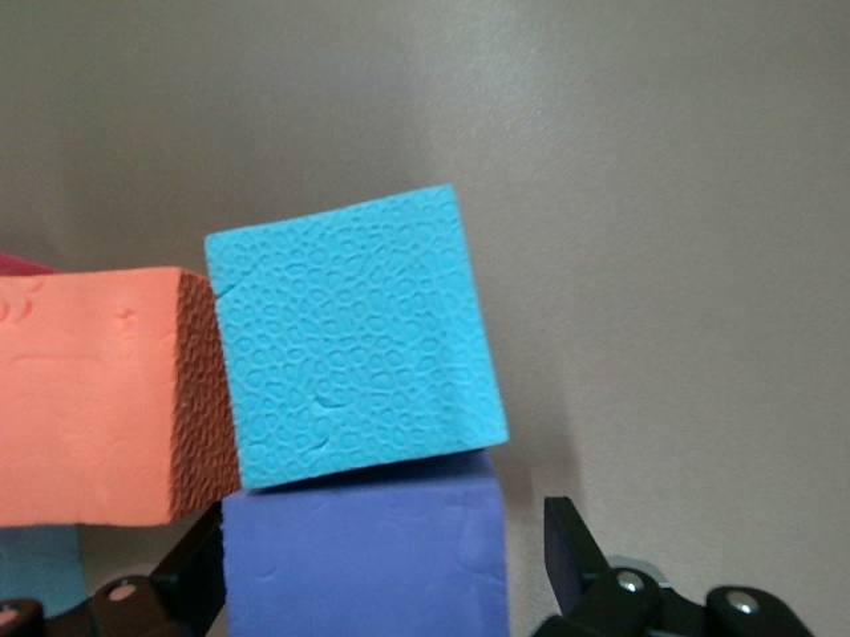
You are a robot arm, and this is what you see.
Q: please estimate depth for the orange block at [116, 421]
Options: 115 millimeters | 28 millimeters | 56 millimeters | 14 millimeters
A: 115 millimeters
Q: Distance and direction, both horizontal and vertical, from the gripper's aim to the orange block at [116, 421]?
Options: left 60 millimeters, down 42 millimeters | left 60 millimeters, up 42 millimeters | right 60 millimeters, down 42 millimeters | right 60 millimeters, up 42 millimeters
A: left 60 millimeters, up 42 millimeters
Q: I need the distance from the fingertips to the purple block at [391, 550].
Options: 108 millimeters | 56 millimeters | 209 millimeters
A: 56 millimeters
